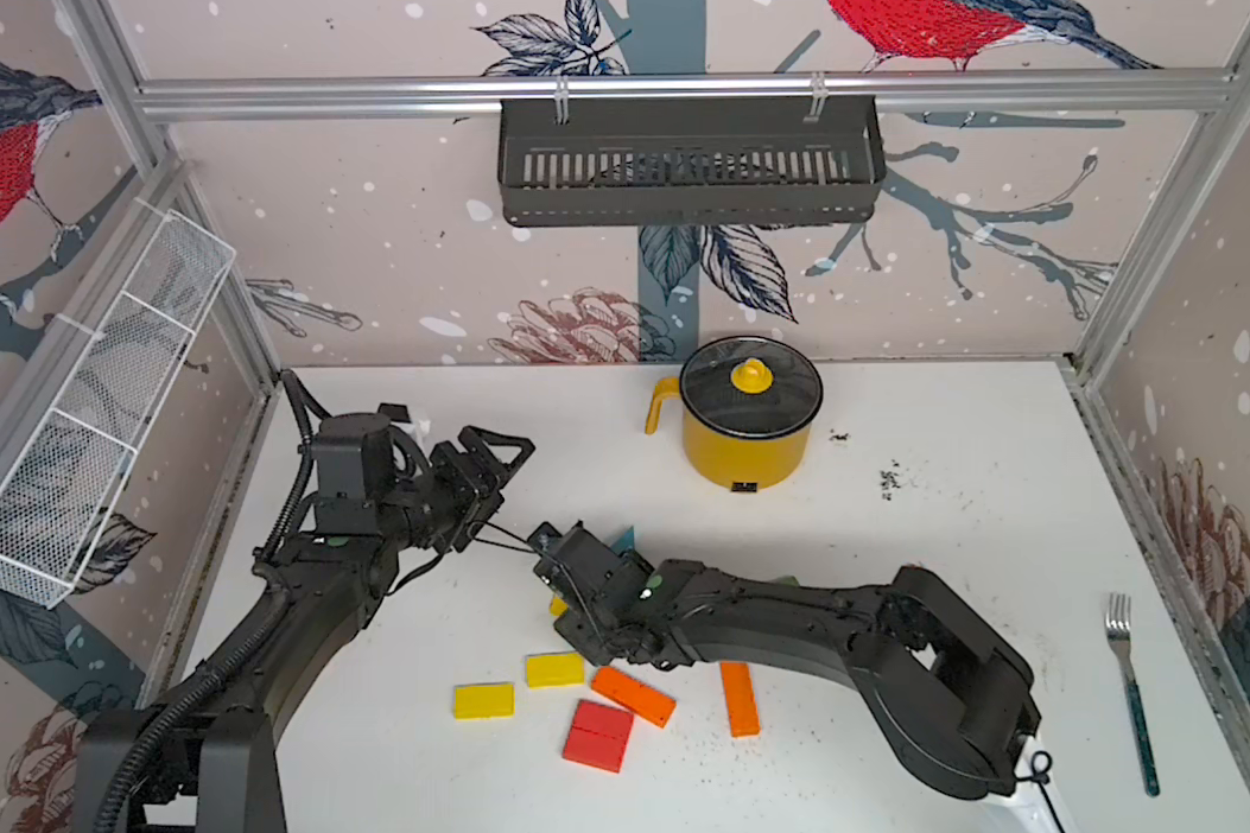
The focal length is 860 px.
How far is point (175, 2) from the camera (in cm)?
89.1
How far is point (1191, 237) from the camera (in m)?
1.047
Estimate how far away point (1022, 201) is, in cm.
107.6
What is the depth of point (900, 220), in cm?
107.9
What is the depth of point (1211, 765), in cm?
87.6
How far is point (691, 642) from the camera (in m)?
0.677
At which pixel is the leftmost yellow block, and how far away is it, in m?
(484, 700), 0.920 m
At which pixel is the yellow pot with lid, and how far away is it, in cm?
(747, 409), 104.4 cm
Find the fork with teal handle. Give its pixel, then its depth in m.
(1118, 606), 0.962 m
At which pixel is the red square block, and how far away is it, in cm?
(598, 735), 90.7 cm
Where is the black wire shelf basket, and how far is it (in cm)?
(630, 160), 107.5 cm
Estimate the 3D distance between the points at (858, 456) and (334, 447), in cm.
69.7
